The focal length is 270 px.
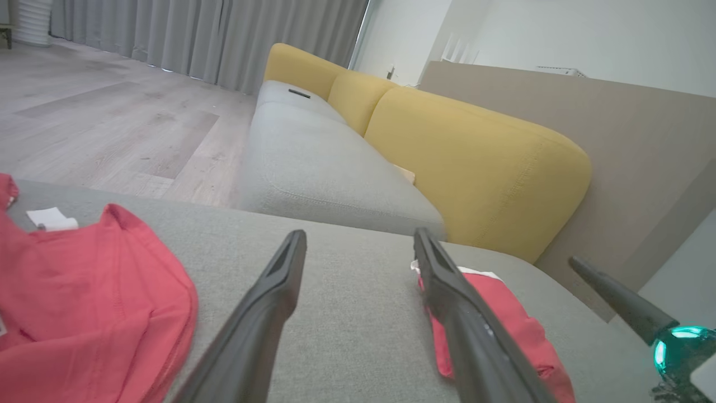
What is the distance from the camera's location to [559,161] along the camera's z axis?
2.310 ft

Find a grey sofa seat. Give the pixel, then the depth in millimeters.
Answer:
[313, 163], 738 millimeters

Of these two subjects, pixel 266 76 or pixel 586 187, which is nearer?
pixel 586 187

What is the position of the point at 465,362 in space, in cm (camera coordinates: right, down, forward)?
(2.5, 3.5, 6.3)

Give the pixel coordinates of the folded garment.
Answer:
(503,319)

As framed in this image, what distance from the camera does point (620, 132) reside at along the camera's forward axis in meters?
0.765

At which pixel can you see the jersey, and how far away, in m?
(84,313), 0.187 m

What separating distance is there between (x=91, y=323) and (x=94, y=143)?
135.3 centimetres

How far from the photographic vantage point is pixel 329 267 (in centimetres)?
33.8

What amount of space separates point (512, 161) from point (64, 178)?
1.380 m

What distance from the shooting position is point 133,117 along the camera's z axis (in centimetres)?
147.5

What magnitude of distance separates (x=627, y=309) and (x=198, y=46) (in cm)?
385.3

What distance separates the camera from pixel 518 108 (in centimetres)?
109.9

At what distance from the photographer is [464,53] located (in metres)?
1.766

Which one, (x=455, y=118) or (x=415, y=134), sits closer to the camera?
(x=455, y=118)

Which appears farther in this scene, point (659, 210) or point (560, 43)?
point (560, 43)

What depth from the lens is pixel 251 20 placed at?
295.2 centimetres

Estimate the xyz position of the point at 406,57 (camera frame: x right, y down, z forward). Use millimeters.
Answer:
(365, -1177, 2038)

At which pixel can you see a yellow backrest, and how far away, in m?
(470, 157), 0.853 m

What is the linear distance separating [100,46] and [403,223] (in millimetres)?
3803

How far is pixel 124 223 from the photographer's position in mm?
280
